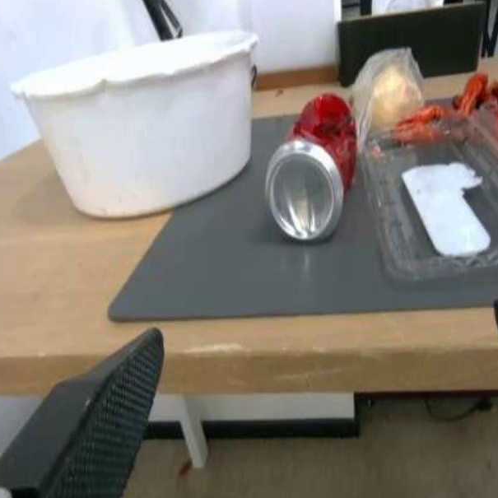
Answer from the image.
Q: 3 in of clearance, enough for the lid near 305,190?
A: yes
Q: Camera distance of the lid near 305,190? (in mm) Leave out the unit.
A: 277
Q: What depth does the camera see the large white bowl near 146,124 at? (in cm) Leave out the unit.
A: 32.8
